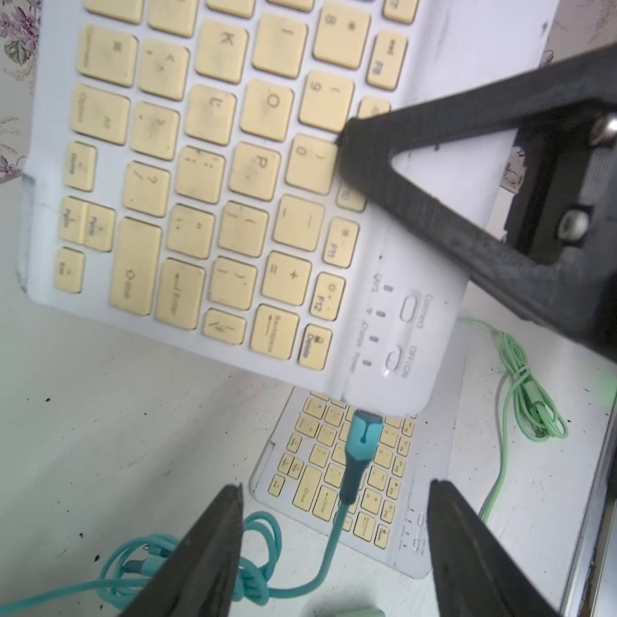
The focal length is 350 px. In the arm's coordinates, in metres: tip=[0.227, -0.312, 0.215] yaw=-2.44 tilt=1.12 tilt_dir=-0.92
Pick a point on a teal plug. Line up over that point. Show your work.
Teal plug: pixel (363, 435)
Going straight down, the gripper lands at: (314, 553)
Offset right in the image: about 0.009 m
Offset up in the image: about 0.021 m
Image right, in the arm's axes = (cos(yaw), sin(yaw)) = (cos(-2.44), sin(-2.44)) = (-0.764, -0.645)
Image up, in the arm's axes = (-sin(yaw), cos(yaw)) = (0.645, -0.764)
Move = offset right * image right + offset up * image up = 0.009 * (-0.764, -0.645) + 0.021 * (0.645, -0.764) = (0.007, -0.022) m
Target = tip + move = (0.227, -0.312) + (0.007, -0.022) = (0.234, -0.334) m
Length of the move = sqrt(0.007^2 + (-0.022)^2) = 0.023 m
Already lined up (within 0.02 m)? 0.023 >= 0.02, so no
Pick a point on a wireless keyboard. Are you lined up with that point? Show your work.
Wireless keyboard: pixel (227, 177)
Going straight down, the gripper lands at: (314, 553)
Offset right in the image: about -0.039 m
Offset up in the image: about 0.079 m
Image right, in the arm's axes = (cos(yaw), sin(yaw)) = (cos(-2.44), sin(-2.44)) = (-0.764, -0.645)
Image up, in the arm's axes = (-sin(yaw), cos(yaw)) = (0.645, -0.764)
Move = offset right * image right + offset up * image up = -0.039 * (-0.764, -0.645) + 0.079 * (0.645, -0.764) = (0.081, -0.035) m
Target = tip + move = (0.227, -0.312) + (0.081, -0.035) = (0.308, -0.347) m
Length of the move = sqrt(0.081^2 + (-0.035)^2) = 0.088 m
Lined up (within 0.02 m)? 0.088 >= 0.02, so no
